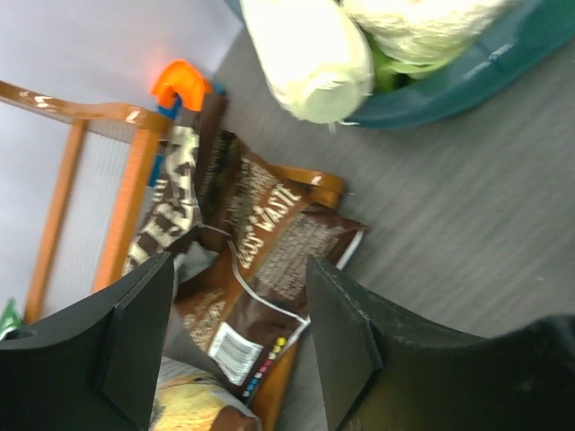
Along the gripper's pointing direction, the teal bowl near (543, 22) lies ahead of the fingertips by 85 mm.
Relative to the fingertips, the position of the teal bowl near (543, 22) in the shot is higher.
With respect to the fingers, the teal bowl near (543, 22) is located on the right.
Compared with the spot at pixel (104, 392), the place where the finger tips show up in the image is higher.
